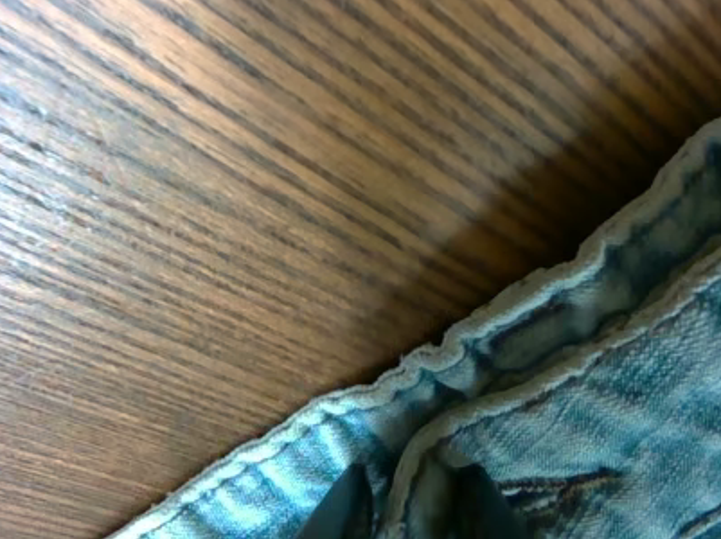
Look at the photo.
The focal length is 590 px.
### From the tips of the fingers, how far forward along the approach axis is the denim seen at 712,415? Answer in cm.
1.0

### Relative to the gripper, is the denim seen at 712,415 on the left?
Nope

